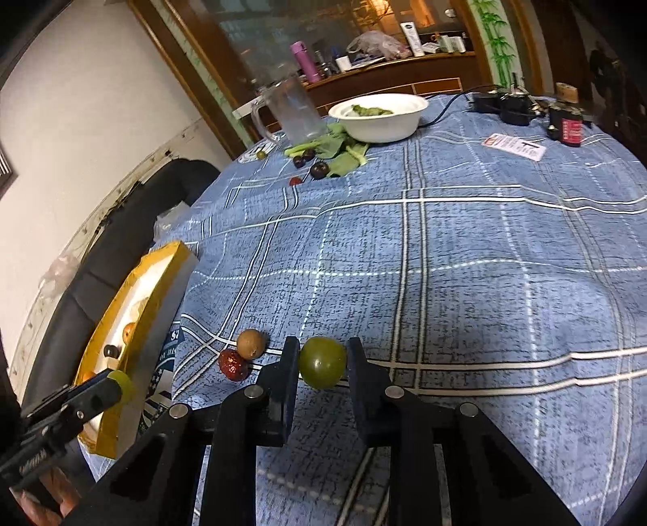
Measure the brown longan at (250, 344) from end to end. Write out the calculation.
Actual size ~ 2.5 cm
Edges: (245, 360), (257, 329)
Size in pixels = sqrt((257 - 245)**2 + (360 - 329)**2) = 33 px
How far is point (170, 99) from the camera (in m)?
1.119
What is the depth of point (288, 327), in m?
0.185
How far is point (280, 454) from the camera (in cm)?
12.4
